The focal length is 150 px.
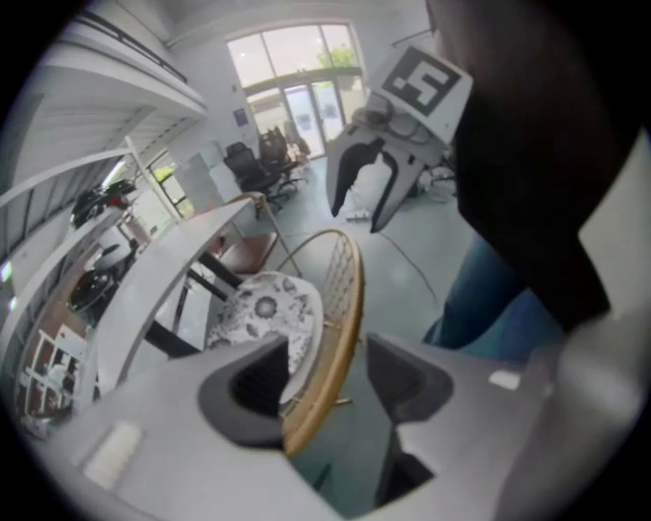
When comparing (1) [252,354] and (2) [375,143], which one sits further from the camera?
(2) [375,143]

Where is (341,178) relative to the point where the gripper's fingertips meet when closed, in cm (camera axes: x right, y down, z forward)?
(0.7, -14.6, 5.3)

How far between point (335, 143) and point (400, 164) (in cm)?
7.6

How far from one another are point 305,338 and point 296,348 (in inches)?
1.46

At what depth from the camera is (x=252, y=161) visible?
2.036 metres

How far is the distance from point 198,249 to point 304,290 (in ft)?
1.078

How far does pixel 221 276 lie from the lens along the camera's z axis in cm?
51.4

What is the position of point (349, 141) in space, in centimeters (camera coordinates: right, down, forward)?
(2.3, -12.9, 14.3)

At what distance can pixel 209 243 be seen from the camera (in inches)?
13.42

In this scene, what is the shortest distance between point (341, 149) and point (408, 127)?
2.99 inches

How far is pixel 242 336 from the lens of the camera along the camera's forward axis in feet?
1.398

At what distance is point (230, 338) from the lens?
0.425m

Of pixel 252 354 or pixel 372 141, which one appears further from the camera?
pixel 372 141

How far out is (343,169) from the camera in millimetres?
162

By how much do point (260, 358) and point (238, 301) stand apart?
56.6 centimetres

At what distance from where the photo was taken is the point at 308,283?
0.511 meters

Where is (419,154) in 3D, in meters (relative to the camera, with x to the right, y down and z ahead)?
(0.095, -0.109, 0.127)

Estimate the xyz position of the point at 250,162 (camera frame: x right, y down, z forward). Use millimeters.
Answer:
(-1218, -1526, 2026)

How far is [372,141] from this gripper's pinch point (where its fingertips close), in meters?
0.186

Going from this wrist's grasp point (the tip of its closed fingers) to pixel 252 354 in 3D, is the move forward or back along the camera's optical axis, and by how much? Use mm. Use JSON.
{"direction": "back", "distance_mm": 54}

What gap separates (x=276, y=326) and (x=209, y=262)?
0.326 m

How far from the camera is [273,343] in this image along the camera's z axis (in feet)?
0.235

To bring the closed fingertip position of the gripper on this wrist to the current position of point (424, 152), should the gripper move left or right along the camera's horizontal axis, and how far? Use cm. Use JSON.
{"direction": "right", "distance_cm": 9.3}

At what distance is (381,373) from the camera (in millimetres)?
72
